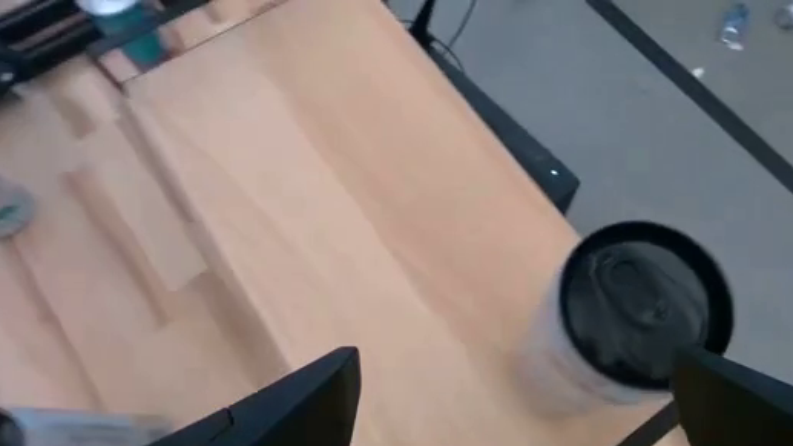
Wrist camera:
- Lateral offset direction of the white can located at (625, 331) relative to the TCP: left or right?
= right
- Let me know the depth of the white can located at (625, 331). [inches] Number only.
= 6.0
